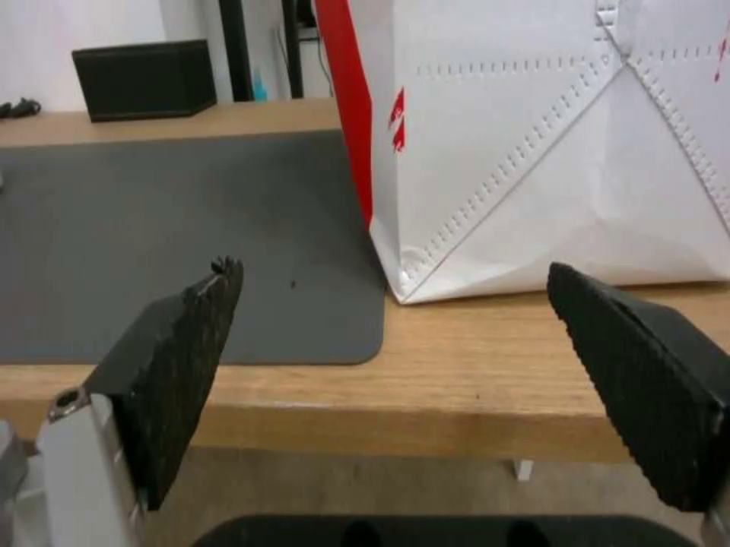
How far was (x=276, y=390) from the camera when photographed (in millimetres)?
190

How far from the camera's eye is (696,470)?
0.237 ft

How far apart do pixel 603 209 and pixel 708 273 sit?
8.1 centimetres

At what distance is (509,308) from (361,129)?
12.1 centimetres

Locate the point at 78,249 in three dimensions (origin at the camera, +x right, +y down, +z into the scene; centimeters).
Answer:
(-24.7, -1.4, 31.0)

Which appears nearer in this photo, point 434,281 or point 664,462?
point 664,462

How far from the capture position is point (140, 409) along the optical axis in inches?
2.91

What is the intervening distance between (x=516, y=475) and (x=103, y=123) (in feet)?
3.885

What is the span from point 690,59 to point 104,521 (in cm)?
24.7

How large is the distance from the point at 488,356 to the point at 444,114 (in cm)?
10.0

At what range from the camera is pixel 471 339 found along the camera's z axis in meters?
0.211

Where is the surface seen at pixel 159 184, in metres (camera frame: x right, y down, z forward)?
(-0.238, -0.074, 0.416)

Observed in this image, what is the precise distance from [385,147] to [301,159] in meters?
0.276

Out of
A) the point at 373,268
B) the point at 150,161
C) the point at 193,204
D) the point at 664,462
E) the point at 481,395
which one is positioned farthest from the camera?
the point at 150,161

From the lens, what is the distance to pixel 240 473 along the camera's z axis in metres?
1.090

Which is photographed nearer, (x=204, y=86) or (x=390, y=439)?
(x=390, y=439)

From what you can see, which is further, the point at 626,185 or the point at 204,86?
the point at 204,86

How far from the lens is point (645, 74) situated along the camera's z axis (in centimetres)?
17.3

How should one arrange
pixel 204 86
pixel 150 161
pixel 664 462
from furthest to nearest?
pixel 204 86 > pixel 150 161 > pixel 664 462

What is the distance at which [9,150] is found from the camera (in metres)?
0.572

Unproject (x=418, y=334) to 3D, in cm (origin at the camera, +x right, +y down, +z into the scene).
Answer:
(3.0, 2.8, 21.5)

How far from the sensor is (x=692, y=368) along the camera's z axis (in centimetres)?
7.5

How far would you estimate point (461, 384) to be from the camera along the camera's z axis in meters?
0.189
